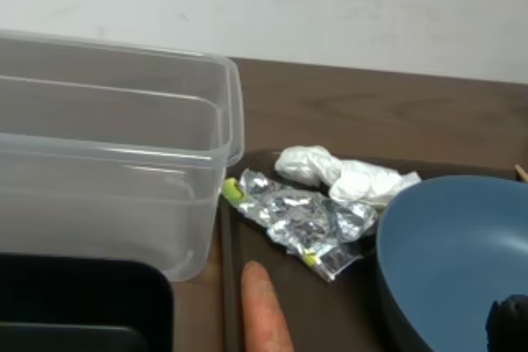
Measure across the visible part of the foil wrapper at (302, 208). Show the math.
True span ≈ 9.3 cm
Edges: (251, 170), (360, 252)
Span in pixels = √((360 - 251)² + (252 - 170)²) = 136 px
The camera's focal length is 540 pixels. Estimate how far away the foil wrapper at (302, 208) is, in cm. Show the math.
Depth = focal length × true span / span in pixels = 540 × 9.3 / 136 = 36.9 cm
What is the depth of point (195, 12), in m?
0.587
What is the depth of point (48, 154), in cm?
24.7
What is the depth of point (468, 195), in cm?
36.2
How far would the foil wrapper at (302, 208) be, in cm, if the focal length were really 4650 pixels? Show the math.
Depth = focal length × true span / span in pixels = 4650 × 9.3 / 136 = 318.0 cm
